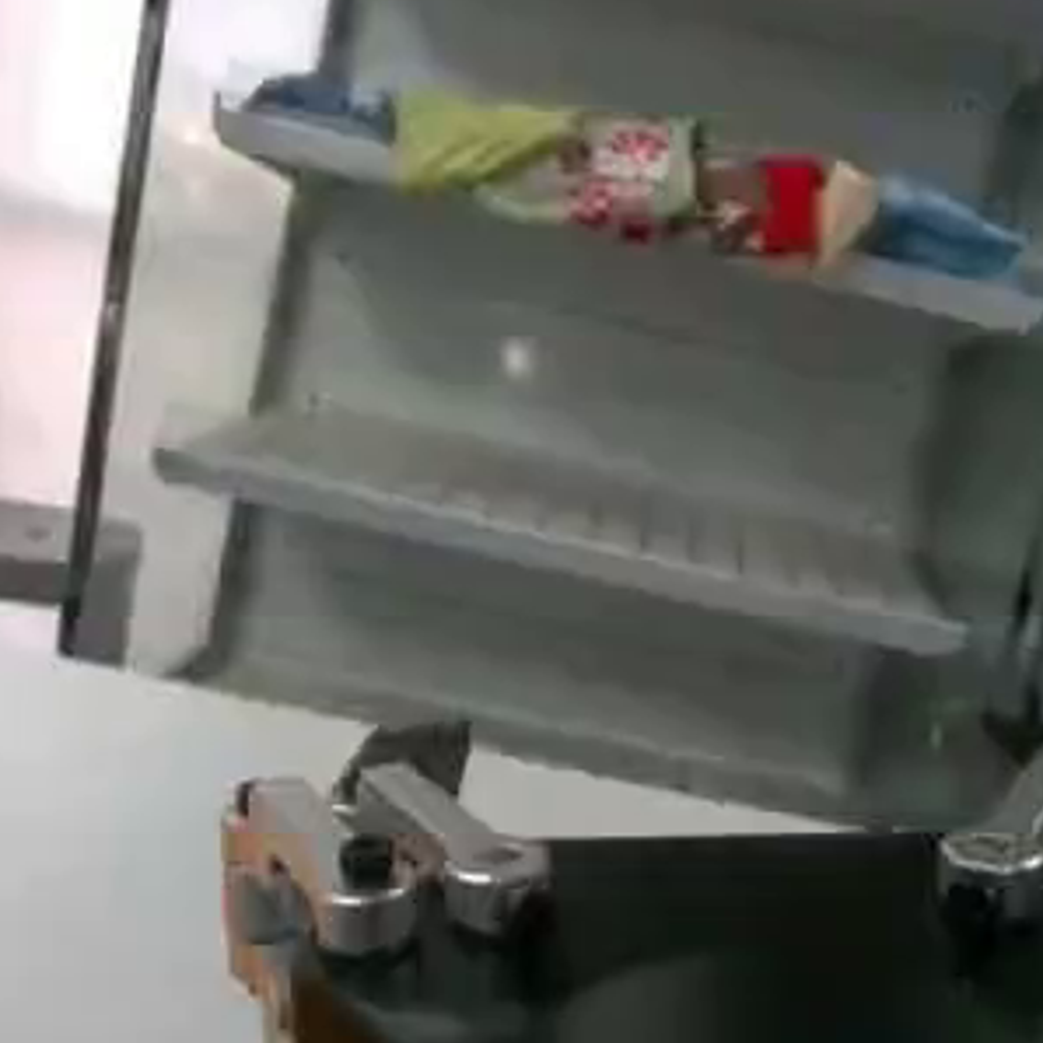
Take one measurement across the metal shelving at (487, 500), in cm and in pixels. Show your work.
Physical size ~ 87.0 cm
Opposite edges: (203, 434), (937, 604)
Size in the image = sqrt((937 - 203)**2 + (604 - 434)**2) = 753 px
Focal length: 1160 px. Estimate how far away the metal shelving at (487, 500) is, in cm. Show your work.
Depth = focal length * physical size / size in the image = 1160 * 87.0 / 753 = 134.0 cm
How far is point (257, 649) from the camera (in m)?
1.634
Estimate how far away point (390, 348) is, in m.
1.590
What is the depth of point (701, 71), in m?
1.542
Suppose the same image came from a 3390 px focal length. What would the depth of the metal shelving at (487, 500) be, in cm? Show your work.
Depth = focal length * physical size / size in the image = 3390 * 87.0 / 753 = 391.7 cm
